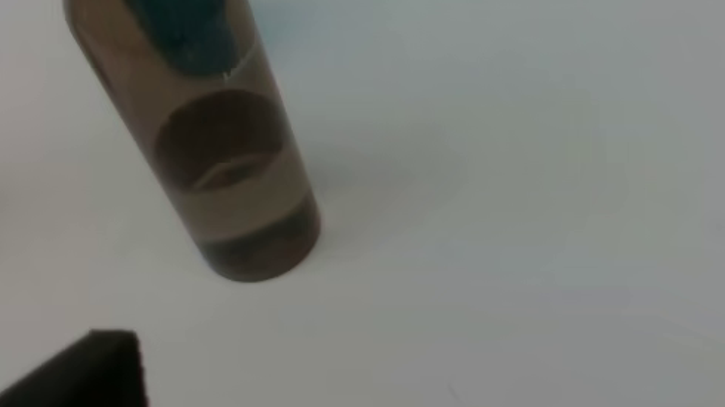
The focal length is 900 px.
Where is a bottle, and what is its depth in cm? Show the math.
Position in the image: (188, 80)
Edge pixels: (103, 83), (257, 30)
Span in the image = sqrt((257 - 103)^2 + (83 - 30)^2) = 163 px
True span ≈ 5.8 cm
Depth = focal length * true span / span in the image = 900 * 5.8 / 163 = 32.0 cm
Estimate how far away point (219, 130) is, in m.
0.352
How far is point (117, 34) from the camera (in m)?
0.307
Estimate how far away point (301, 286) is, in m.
0.431
